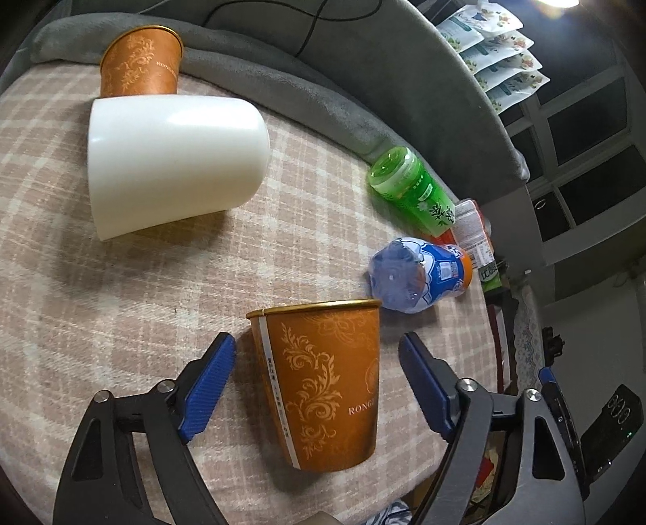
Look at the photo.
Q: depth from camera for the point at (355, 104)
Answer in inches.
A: 9.6 in
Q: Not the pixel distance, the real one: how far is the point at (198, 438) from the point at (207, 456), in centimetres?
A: 1.2 cm
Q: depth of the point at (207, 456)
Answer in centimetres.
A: 9.8 cm
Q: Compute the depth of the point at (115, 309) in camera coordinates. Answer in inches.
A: 3.9 in
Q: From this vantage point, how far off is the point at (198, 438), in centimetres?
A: 10.0 cm
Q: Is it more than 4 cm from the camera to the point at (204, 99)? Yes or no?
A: yes
